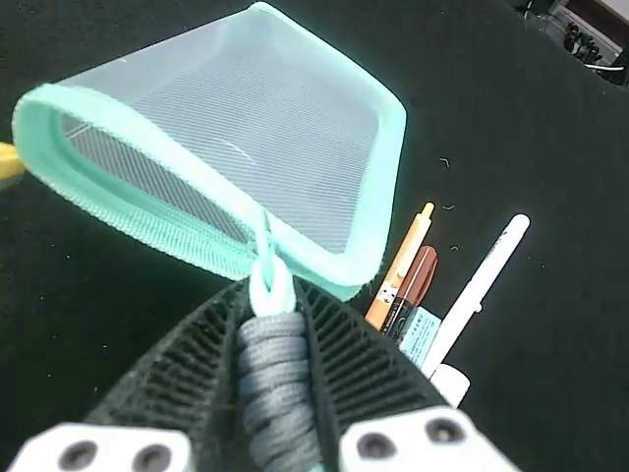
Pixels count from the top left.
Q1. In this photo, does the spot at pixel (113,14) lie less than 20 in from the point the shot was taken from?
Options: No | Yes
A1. Yes

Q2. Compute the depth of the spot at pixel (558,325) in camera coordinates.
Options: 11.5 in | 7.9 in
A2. 11.5 in

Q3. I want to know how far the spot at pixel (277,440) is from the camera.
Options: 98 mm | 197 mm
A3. 98 mm

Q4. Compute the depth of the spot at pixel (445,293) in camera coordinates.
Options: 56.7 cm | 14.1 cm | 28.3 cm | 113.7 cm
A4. 28.3 cm

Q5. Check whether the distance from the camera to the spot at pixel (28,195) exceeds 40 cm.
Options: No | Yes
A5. No

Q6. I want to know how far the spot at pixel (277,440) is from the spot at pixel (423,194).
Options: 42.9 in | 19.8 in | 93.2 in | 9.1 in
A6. 9.1 in

